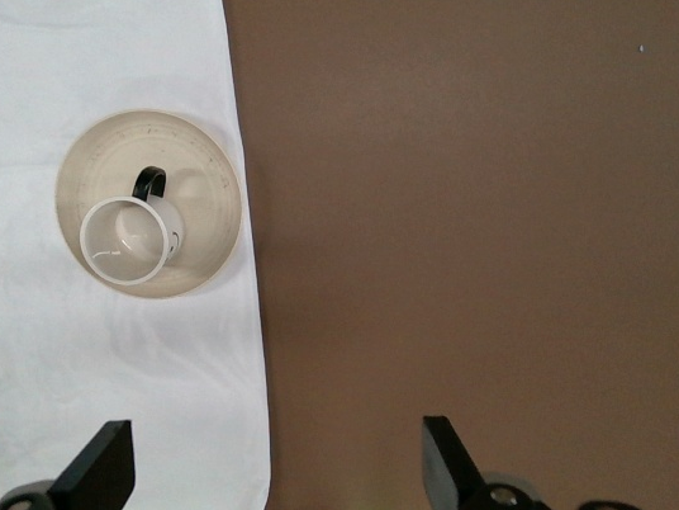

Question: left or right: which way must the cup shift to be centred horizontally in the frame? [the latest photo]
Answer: right

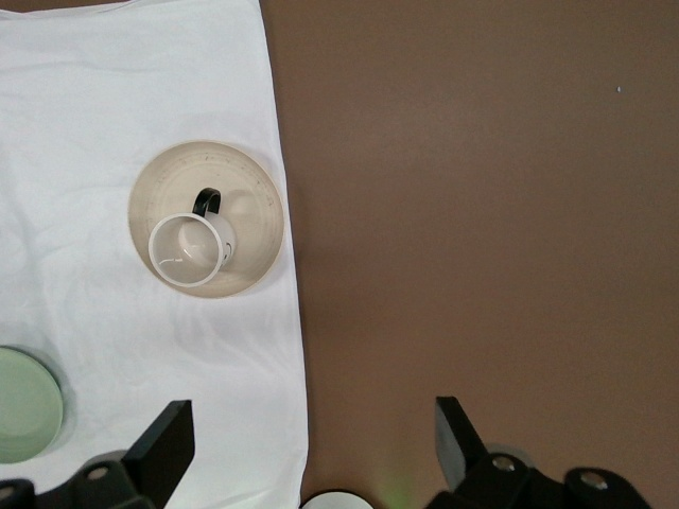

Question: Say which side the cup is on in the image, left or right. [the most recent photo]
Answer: left

